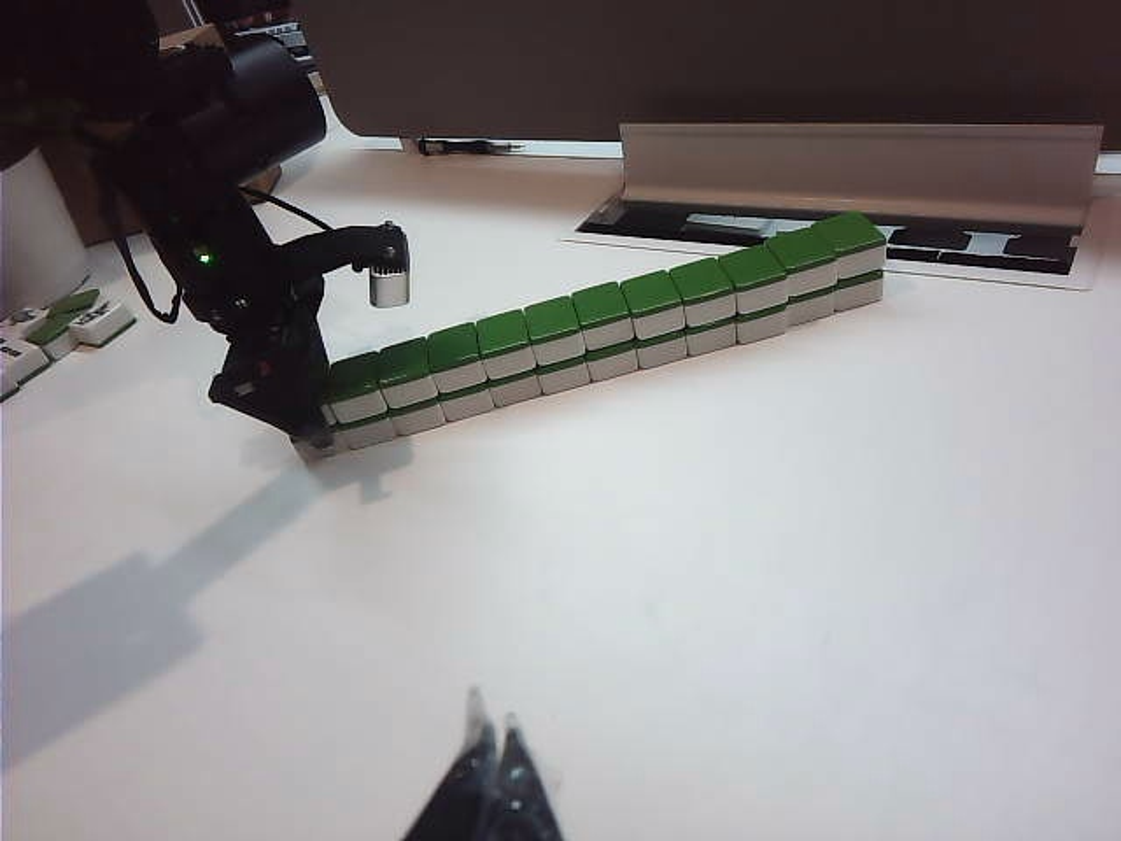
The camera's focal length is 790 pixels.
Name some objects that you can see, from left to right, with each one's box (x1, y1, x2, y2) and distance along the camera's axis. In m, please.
white cylindrical container: [0, 151, 89, 317], 0.773 m
beige metal panel: [622, 124, 1102, 226], 0.559 m

